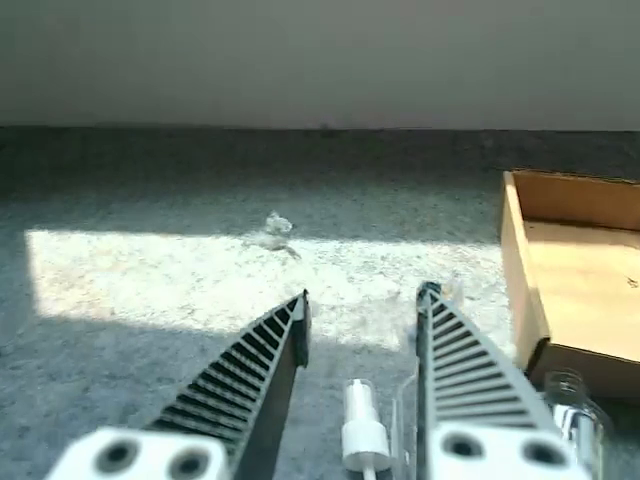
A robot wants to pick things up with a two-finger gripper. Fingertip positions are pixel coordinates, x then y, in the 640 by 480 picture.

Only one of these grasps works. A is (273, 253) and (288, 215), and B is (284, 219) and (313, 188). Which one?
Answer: A

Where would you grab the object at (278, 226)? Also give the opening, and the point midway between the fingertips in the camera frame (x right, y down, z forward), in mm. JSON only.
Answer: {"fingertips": [[260, 251], [294, 215]], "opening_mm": 46, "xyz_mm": [-32, -6, 347]}

